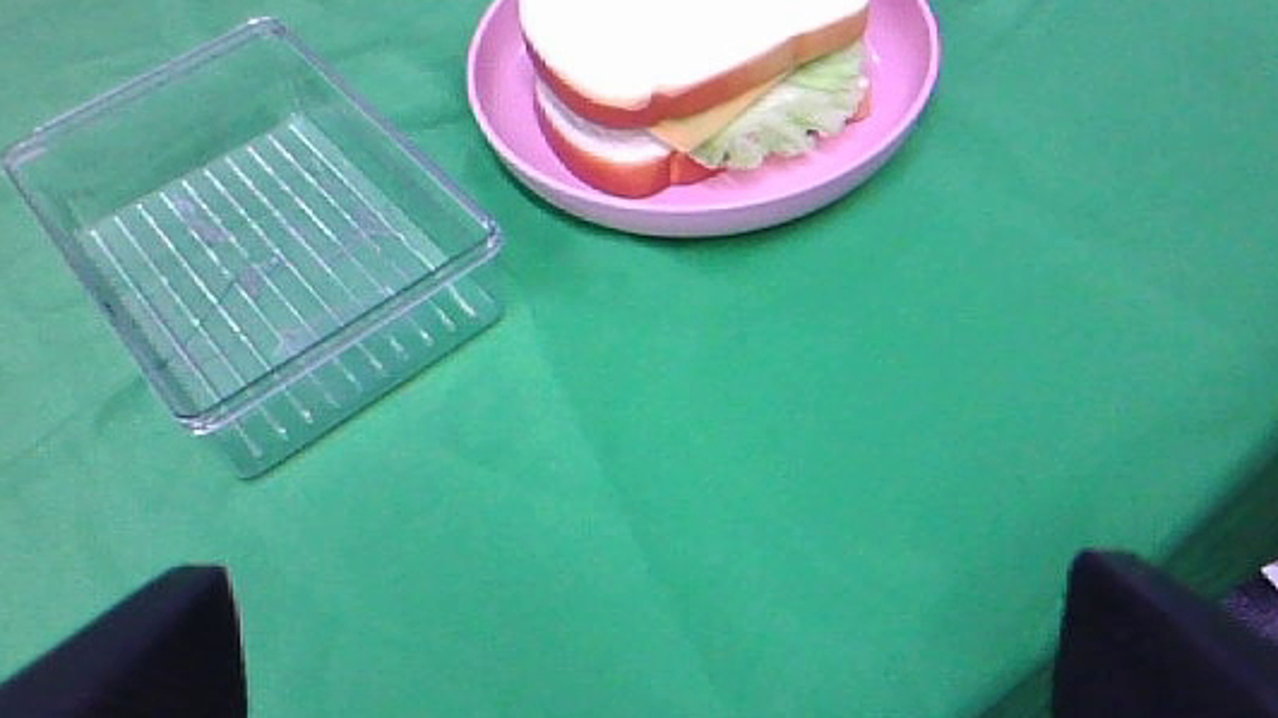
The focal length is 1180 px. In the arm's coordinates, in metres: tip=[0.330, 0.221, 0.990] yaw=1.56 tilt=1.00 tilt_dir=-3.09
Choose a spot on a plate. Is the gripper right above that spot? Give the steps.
Plate: pixel (786, 188)
Going straight down, the gripper lands: below the image
Offset right in the image ≈ 0.040 m
Offset up in the image ≈ 0.284 m
Image right, in the arm's axes = (cos(yaw), sin(yaw)) = (cos(1.56), sin(1.56)) = (0.011, 1.000)
Image up, in the arm's axes = (-sin(yaw), cos(yaw)) = (-1.000, 0.011)
Move = offset right × image right + offset up × image up = 0.040 × (0.011, 1.000) + 0.284 × (-1.000, 0.011) = (-0.284, 0.043) m
New position = tip + move = (0.330, 0.221) + (-0.284, 0.043) = (0.046, 0.264) m
Length of the move = √((-0.284)² + 0.043²) = 0.287 m
Lined up (within 0.02 m)? 0.287 ≥ 0.02, so no
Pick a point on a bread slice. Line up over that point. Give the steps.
Bread slice: pixel (702, 3)
Going straight down, the gripper lands: below the image
Offset right in the image ≈ 0.009 m
Offset up in the image ≈ 0.366 m
Image right, in the arm's axes = (cos(yaw), sin(yaw)) = (cos(1.56), sin(1.56)) = (0.011, 1.000)
Image up, in the arm's axes = (-sin(yaw), cos(yaw)) = (-1.000, 0.011)
Move = offset right × image right + offset up × image up = 0.009 × (0.011, 1.000) + 0.366 × (-1.000, 0.011) = (-0.366, 0.013) m
New position = tip + move = (0.330, 0.221) + (-0.366, 0.013) = (-0.036, 0.234) m
Length of the move = √((-0.366)² + 0.013²) = 0.366 m
Lined up to begin with (within 0.02 m)? 0.366 ≥ 0.02, so no
